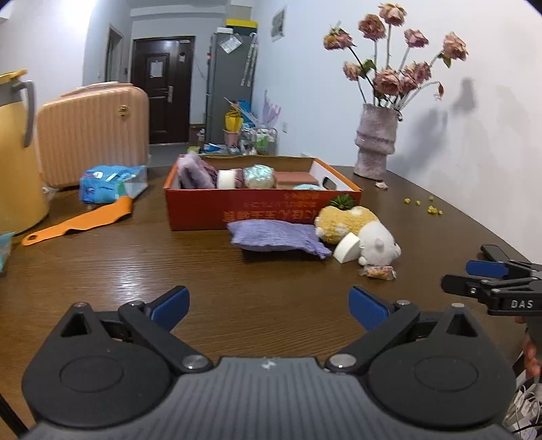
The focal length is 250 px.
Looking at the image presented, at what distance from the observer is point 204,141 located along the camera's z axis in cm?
317.1

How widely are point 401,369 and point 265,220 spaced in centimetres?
31.8

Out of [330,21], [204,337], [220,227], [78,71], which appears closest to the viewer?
[204,337]

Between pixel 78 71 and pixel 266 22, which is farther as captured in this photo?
pixel 266 22

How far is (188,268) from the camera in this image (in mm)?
312

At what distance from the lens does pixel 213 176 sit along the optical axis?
52.9 cm

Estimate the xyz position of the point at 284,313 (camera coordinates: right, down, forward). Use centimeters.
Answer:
(1.6, 9.5, 26.4)

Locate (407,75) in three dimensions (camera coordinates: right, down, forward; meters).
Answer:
(0.381, -0.415, 0.534)

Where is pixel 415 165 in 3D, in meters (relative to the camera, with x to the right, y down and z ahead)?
(0.544, -0.227, 0.815)

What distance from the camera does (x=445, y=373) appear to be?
0.045m

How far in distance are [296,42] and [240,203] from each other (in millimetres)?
1887

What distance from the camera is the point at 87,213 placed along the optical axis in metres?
0.398

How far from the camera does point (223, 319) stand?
24.7 centimetres

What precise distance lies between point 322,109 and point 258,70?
1652 millimetres

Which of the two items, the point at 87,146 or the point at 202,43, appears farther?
the point at 202,43

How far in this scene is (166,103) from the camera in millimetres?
4005

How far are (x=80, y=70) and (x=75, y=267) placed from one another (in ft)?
9.035

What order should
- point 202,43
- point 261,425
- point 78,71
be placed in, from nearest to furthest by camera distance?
point 261,425 < point 78,71 < point 202,43

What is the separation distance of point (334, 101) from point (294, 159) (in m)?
0.945

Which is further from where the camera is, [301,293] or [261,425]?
[301,293]

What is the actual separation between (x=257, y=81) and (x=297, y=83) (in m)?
1.183

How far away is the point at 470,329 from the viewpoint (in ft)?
0.212

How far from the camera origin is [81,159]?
0.472 metres
